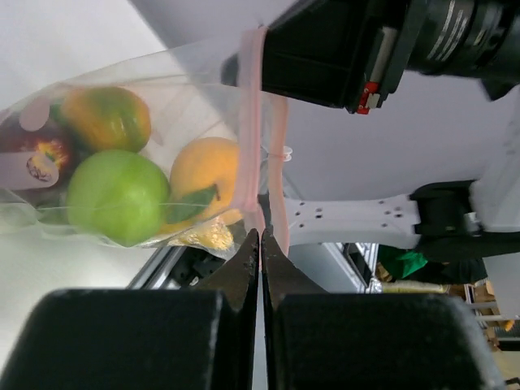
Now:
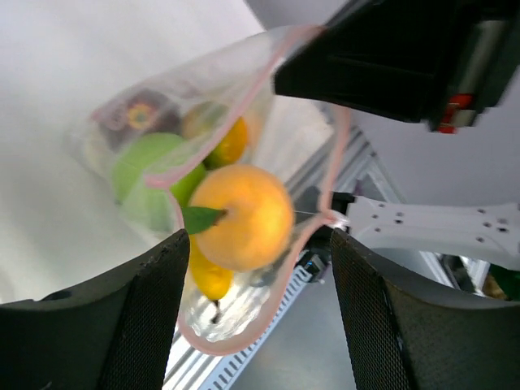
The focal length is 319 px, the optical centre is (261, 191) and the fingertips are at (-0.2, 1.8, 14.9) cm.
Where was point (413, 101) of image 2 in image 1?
[337, 89]
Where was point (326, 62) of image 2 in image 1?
[270, 57]
